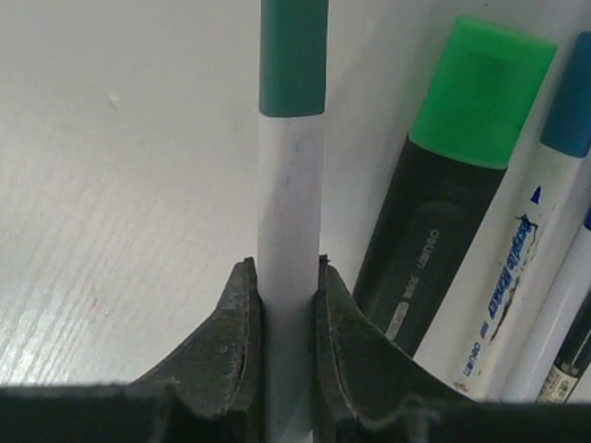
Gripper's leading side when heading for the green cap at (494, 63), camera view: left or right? Right.
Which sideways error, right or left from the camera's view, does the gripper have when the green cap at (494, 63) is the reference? Left.
